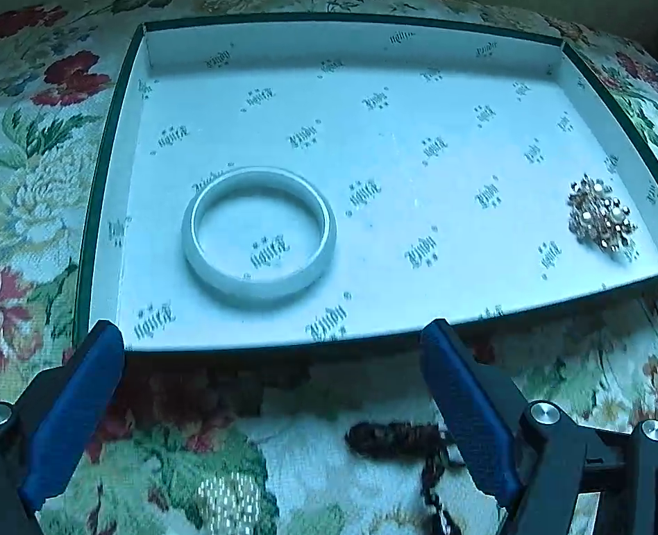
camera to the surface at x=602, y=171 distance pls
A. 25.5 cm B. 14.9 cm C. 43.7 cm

A

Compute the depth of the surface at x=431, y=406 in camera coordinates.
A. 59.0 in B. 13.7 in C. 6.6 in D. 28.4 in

C

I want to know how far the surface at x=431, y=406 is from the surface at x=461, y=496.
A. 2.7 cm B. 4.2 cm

B

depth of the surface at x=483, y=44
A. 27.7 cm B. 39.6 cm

A

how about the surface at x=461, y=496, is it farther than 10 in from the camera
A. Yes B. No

B

